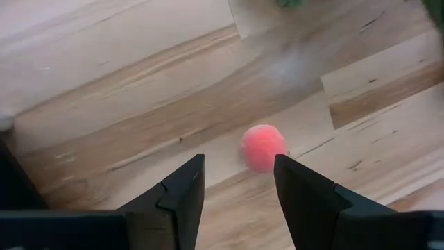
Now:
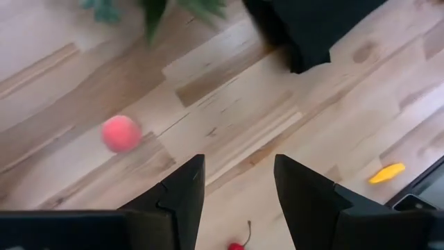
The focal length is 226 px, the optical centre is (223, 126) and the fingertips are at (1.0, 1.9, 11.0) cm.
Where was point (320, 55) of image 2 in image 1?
out of view
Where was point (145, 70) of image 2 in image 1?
[303, 73]
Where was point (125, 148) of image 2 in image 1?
[261, 165]
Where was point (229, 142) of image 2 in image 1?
[370, 182]
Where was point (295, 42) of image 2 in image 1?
out of view
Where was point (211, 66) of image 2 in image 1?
[376, 83]
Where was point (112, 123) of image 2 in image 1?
[256, 131]
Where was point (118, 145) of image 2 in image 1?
[255, 159]
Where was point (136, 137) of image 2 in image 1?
[274, 155]
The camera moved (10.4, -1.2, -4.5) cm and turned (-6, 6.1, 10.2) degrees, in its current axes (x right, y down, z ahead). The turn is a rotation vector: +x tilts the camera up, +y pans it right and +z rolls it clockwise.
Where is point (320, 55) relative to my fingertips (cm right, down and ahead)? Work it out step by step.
Match in image 1: out of view, so can't triangulate
Depth ≈ 23.7 cm
Right of the camera = (x − centre x) × depth / focal length = (320 − 223) × 23.7 / 226 = 10.2 cm
Down from the camera = (y − centre y) × depth / focal length = (55 − 126) × 23.7 / 226 = -7.4 cm
Offset = (right, down, depth) − fingertips = (10.2, -7.4, 23.7) − (1.0, 1.9, 11.0) = (9.2, -9.3, 12.7) cm
Is that point where the fingertips would close? no
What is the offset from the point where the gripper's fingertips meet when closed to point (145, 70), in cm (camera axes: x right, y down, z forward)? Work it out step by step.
Match in image 1: (303, 73)
Lens distortion: small
With the camera's turn undone = (303, 73) rotated by (6, -6.1, -10.2) degrees = (266, 38)
Parallax in x = 266 − 145 = 121 px
Pixels from centre = 266 − 223 = 43 px
Depth = (focal length × move right − pixels from centre × move ahead) / parallax = (226 × 10.4 − 43 × (-4.5)) / 121 = (2350.4 − (-193.5)) / 121 = 2543.9 / 121 = 21.0 cm
Right of the camera = (x − centre x) × depth / focal length = (145 − 223) × 21.0 / 226 = -7.2 cm
Down from the camera = (y − centre y) × depth / focal length = (70 − 126) × 21.0 / 226 = -5.2 cm
Offset = (right, down, depth) − fingertips = (-7.2, -5.2, 21.0) − (1.0, 1.9, 11.0) = (-8.2, -7.1, 10.0) cm
Is that point where the fingertips would close? no
